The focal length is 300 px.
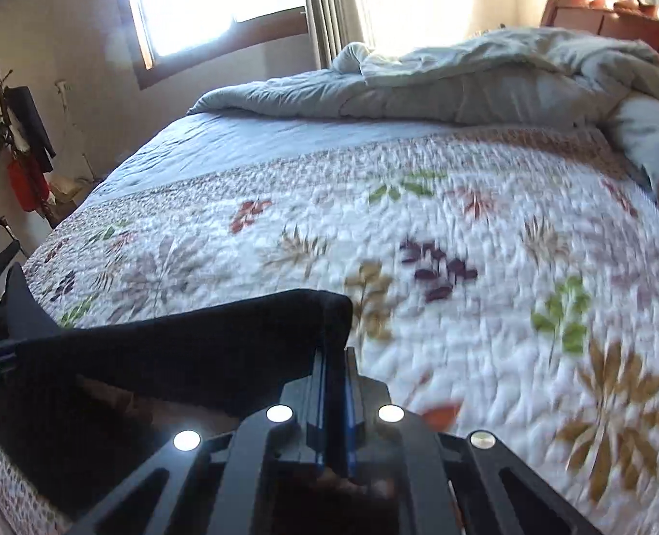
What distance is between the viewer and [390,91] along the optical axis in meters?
0.605

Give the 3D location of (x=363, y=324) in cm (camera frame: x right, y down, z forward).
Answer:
(2.5, 4.1, 21.3)

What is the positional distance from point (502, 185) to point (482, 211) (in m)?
0.074

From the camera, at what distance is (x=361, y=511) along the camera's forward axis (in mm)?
117

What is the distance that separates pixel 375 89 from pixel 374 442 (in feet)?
2.460

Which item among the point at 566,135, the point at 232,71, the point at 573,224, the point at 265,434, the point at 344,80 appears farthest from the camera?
the point at 232,71

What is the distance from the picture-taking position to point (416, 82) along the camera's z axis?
548mm

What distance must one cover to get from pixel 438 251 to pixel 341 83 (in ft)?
2.169

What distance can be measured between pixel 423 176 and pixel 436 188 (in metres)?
0.039

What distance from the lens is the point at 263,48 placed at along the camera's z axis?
1522 millimetres

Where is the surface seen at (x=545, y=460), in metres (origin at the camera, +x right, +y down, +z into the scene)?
(0.130, 0.113, 0.113)

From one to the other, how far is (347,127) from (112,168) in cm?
238.2

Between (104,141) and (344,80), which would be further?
(104,141)

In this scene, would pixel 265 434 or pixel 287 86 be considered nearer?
pixel 265 434

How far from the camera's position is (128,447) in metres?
0.157

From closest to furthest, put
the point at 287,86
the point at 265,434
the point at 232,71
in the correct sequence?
the point at 265,434, the point at 287,86, the point at 232,71

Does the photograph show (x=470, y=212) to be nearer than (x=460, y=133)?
Yes

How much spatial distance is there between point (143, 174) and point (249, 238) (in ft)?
2.397

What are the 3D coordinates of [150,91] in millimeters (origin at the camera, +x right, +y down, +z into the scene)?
(-1349, -1352, 1654)

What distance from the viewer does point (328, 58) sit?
4.780 feet

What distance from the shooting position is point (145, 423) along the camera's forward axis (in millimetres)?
171

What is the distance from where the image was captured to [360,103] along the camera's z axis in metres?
0.679

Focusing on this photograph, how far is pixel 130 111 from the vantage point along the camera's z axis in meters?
1.725
